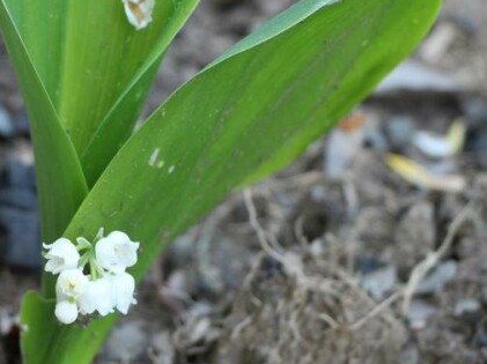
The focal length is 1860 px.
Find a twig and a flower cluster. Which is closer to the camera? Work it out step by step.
Twig: at (434, 257), depth ≈ 41.9 cm
Flower cluster: at (98, 279), depth ≈ 31.8 cm
Compare the depths: 31.8 < 41.9
Closer to the camera: flower cluster
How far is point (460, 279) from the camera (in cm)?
41.6
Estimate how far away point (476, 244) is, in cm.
42.5
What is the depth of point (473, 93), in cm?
50.3
